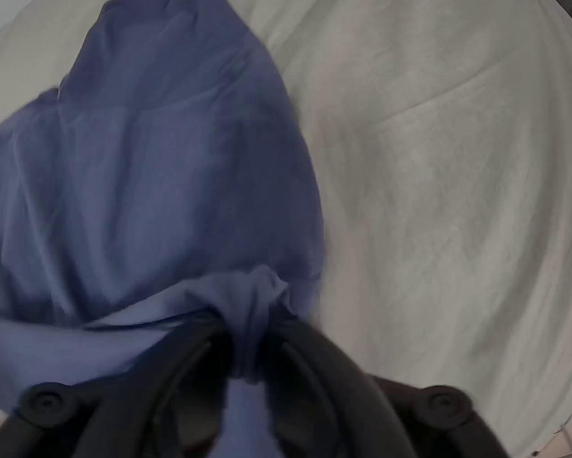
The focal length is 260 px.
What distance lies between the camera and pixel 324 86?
5.99 inches

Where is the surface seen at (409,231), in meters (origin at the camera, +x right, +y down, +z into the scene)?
(0.074, 0.003, 0.145)

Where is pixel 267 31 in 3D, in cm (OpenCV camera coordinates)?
(-1.0, -15.6, 16.3)

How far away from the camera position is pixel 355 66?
0.505 ft

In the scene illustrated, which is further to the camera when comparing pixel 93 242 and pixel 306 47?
pixel 306 47

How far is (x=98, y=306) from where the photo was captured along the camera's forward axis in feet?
0.432

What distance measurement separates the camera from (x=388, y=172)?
0.148m

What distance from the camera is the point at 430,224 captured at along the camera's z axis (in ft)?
0.477

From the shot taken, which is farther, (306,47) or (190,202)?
(306,47)

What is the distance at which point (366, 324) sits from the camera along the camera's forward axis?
0.139 m

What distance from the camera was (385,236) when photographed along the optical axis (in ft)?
0.475

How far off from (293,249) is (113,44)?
21.3cm

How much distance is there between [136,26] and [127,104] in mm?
84

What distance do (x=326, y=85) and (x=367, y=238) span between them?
0.332 feet

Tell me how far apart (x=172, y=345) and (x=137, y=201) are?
0.339 ft

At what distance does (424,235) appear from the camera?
14.5 cm

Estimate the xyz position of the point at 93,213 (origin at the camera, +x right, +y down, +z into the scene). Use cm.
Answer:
(-12.6, -0.6, 13.7)

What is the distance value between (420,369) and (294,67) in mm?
217

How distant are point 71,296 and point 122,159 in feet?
0.330

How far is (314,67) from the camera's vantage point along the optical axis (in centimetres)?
15.4
